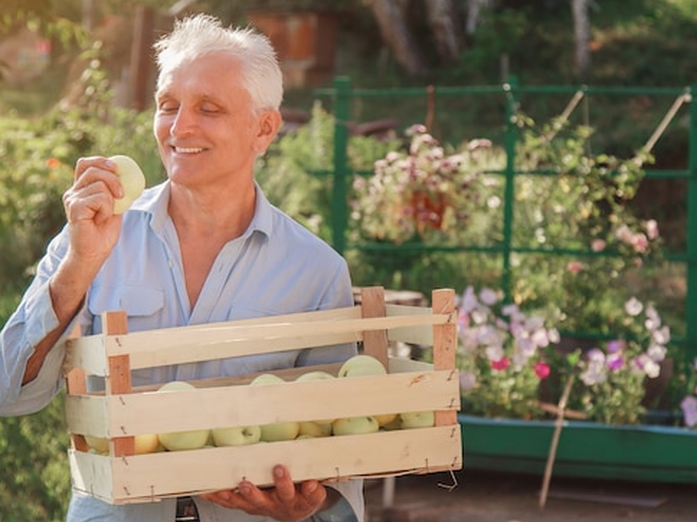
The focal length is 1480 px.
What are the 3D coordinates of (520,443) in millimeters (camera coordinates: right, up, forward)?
(693, -737, 5951)

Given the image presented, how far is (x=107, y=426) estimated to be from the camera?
87.1 inches

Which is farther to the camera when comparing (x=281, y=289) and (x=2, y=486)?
(x=2, y=486)

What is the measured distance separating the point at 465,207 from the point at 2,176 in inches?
150

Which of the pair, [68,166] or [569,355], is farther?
[68,166]

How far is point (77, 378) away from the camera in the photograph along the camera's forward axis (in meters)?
2.41

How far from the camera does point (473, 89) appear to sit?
686 cm

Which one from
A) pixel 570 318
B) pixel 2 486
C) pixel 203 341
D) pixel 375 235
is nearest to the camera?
pixel 203 341

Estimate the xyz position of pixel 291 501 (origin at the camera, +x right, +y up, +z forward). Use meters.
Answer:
(-0.09, -0.37, 2.30)

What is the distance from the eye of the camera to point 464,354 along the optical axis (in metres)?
6.17

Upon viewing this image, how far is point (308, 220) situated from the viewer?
8587mm

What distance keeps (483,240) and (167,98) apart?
637 cm

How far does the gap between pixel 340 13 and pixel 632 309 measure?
12828mm

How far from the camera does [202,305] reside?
8.18 feet

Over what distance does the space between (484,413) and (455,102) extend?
1004 centimetres

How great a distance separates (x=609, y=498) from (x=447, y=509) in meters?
0.68

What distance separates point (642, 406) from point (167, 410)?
4464 millimetres

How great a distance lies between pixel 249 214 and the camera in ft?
8.56

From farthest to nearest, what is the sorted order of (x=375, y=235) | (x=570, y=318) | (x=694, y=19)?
(x=694, y=19) → (x=375, y=235) → (x=570, y=318)

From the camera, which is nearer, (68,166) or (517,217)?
(517,217)

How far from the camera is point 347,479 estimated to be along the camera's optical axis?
7.70 feet

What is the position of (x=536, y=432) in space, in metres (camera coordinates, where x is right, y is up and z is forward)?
(0.75, -0.69, 5.93)

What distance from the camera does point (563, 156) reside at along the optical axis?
7.05 meters
